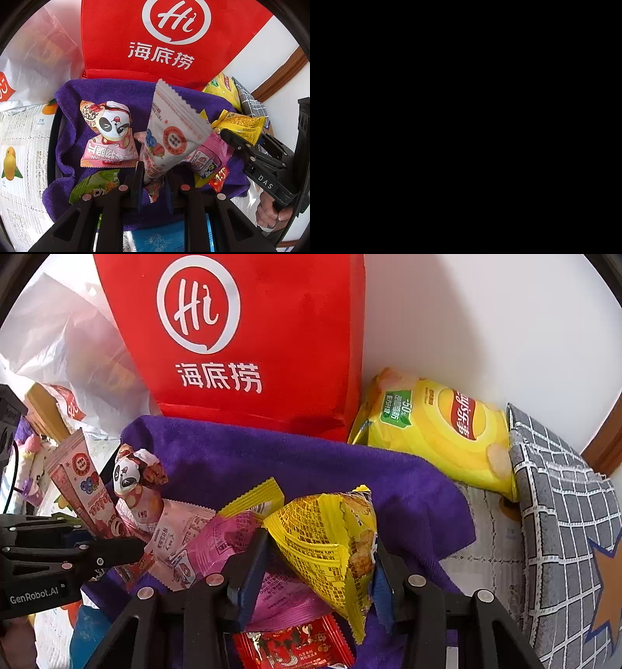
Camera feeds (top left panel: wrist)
Find the difference in distance from the camera, the purple towel @ (120, 91) versus the white packet @ (170, 133). [centimeters]
About 12.2 cm
Which of the spot at pixel (144, 55) or the spot at pixel (185, 76) is the shorter distance from the camera?
The spot at pixel (144, 55)
Quick one: the spot at pixel (110, 128) or the spot at pixel (167, 146), which is farther out from the camera?
The spot at pixel (110, 128)
Please estimate how far the white packet @ (170, 133) lies from the panda packet @ (110, 139). [centimeters]
About 7.5 cm
Work out how far the purple towel @ (120, 91) is from the spot at pixel (185, 76). [centimeters]
About 11.2 cm
How far from the camera would you say the panda packet @ (110, 139) is (centimeters)?
About 11.2 cm
How much distance separates the camera from the spot at pixel (55, 136) (centimeters)?
About 11.7 cm
What is the distance between the camera and the spot at pixel (60, 192) (centimeters)?
About 9.9 cm
